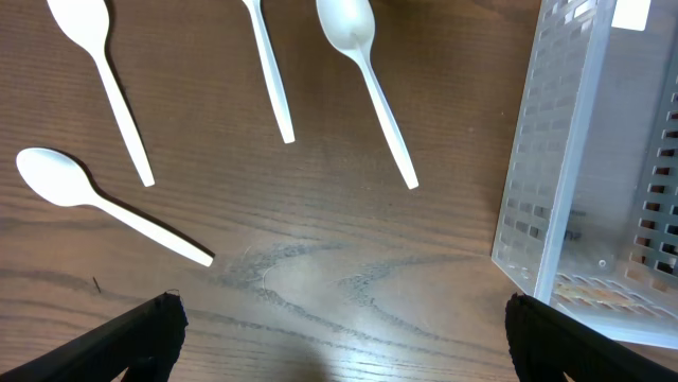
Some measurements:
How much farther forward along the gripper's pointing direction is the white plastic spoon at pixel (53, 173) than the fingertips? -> 17.1 centimetres
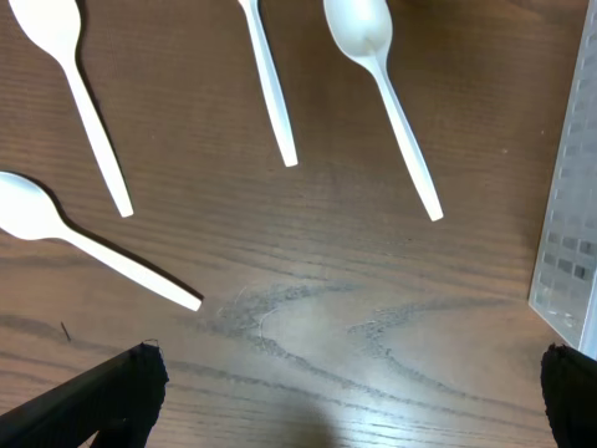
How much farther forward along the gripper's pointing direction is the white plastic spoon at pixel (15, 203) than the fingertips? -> 17.2 centimetres
